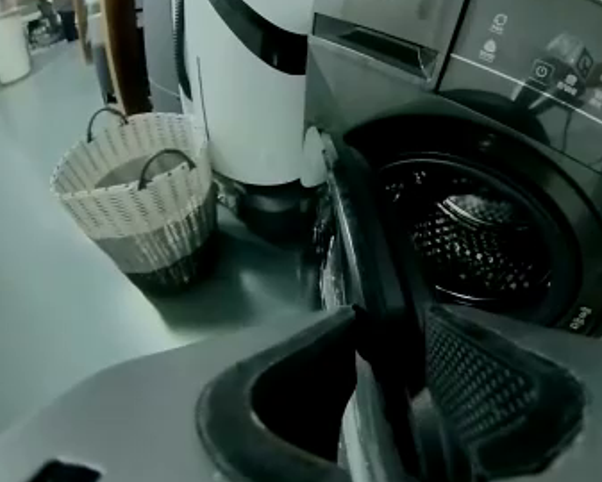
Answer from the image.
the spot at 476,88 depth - 18.1 cm.
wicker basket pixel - 142,211
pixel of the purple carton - Not visible.
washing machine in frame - 1.
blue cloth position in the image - Blue cloth not found.
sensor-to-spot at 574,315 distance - 24.7 cm.
